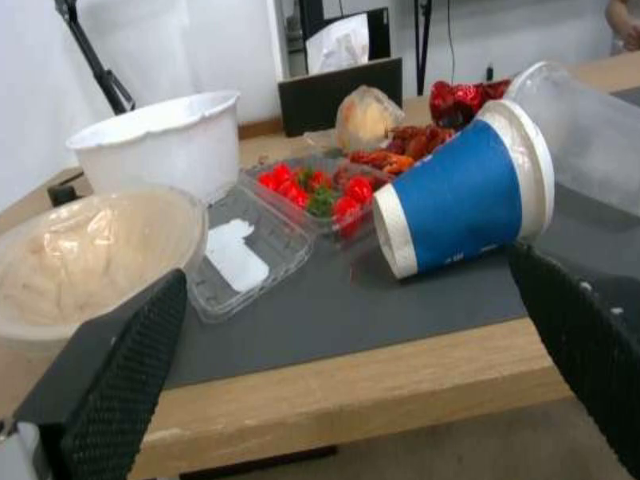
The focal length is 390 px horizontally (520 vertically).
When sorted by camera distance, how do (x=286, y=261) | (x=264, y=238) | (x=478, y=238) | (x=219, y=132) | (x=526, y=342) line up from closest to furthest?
(x=526, y=342) → (x=478, y=238) → (x=286, y=261) → (x=264, y=238) → (x=219, y=132)

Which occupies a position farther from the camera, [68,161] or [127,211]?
[68,161]

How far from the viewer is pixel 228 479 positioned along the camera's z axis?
1.076m

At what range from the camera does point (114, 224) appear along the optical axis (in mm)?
335

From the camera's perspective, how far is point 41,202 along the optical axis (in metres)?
0.666

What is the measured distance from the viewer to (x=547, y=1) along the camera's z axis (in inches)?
107.18

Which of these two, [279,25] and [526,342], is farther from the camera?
[279,25]

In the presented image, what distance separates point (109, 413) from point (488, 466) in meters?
1.114

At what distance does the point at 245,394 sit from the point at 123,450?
149 millimetres

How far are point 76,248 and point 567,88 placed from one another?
17.32 inches

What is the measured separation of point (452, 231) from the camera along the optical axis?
27.1 centimetres

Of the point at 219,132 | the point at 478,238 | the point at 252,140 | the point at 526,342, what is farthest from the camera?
the point at 252,140

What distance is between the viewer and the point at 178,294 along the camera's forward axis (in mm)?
113

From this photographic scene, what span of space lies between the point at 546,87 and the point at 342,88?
376mm

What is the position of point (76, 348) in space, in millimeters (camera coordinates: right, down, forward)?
(-54, 18, 84)

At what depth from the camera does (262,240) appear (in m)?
0.368

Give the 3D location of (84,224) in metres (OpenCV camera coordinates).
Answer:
(-0.205, -0.010, 0.331)

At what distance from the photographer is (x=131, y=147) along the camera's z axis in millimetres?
408

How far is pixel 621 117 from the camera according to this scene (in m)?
0.309

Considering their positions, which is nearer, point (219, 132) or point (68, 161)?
point (219, 132)

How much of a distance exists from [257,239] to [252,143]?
14.63 inches

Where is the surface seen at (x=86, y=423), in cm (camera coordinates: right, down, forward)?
(-4.4, 2.6, 7.2)

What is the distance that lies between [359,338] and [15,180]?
0.862 metres
